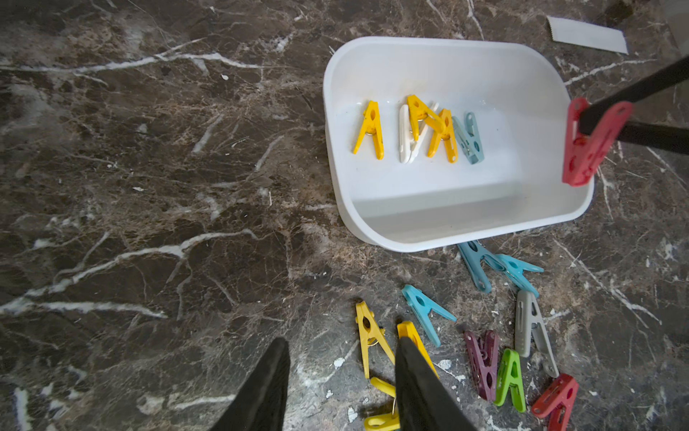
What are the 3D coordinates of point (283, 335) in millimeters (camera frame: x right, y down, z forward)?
(-47, 92, 198)

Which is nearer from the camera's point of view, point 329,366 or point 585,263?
point 329,366

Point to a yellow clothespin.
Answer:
[406,330]

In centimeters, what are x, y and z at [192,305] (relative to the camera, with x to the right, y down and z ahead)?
(-11.6, 6.6, 18.8)

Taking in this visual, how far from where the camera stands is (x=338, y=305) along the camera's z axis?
8.37 inches

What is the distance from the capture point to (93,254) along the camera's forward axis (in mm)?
180

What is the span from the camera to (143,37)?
218 millimetres

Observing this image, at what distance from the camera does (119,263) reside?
0.598 ft

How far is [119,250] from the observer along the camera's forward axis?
18.4 centimetres

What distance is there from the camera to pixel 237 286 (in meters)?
0.197

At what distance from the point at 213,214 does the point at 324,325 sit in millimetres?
129

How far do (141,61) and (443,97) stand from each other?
11.73 inches

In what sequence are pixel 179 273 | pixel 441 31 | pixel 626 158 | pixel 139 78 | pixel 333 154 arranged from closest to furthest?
1. pixel 333 154
2. pixel 179 273
3. pixel 139 78
4. pixel 441 31
5. pixel 626 158

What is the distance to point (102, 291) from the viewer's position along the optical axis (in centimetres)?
17.7

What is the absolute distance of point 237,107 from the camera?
0.225 meters

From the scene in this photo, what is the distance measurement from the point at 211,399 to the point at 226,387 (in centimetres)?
1.2

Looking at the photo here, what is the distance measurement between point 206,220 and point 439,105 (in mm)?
264
